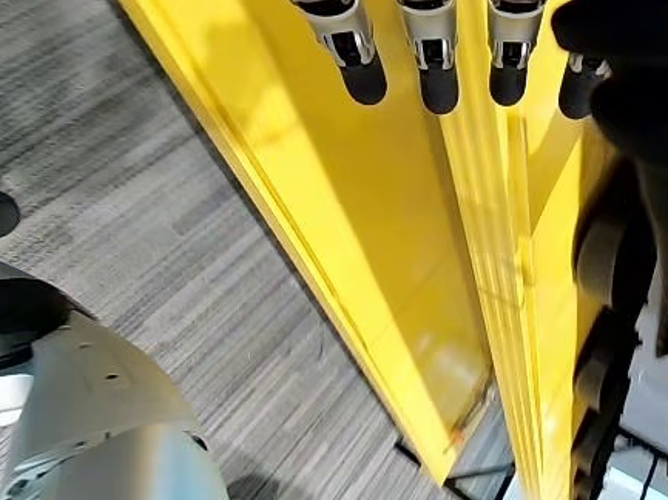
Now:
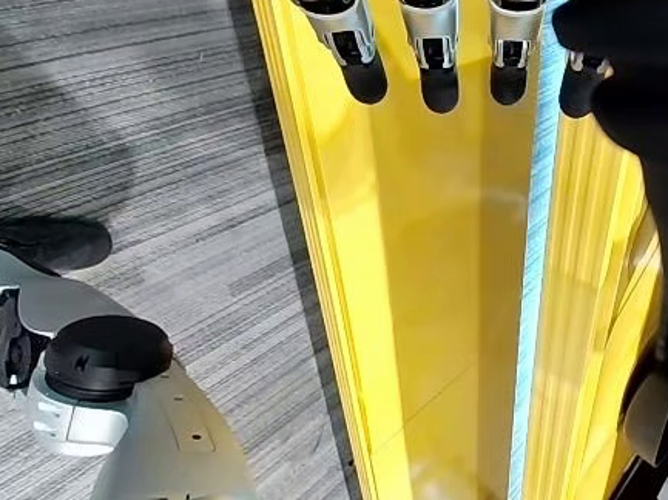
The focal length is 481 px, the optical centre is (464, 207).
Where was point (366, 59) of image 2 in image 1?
on the gripper
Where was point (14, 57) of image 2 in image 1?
out of view
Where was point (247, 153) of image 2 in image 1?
[135, 80]
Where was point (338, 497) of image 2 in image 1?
[356, 390]
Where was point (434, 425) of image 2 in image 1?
[425, 310]
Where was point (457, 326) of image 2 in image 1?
[424, 215]
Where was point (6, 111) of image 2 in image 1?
out of view
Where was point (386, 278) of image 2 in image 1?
[329, 182]
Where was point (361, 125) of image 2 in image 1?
[241, 15]
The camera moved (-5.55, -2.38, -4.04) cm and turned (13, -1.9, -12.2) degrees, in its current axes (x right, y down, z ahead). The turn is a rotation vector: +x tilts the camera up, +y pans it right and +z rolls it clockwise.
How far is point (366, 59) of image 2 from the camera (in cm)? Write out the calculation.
Same point in image 1: it moves with the camera, so can't triangulate
Estimated depth ≈ 15.7 cm
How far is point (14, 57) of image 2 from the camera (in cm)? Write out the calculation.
Same point in image 1: out of view, so can't triangulate
Estimated depth ≈ 51.4 cm
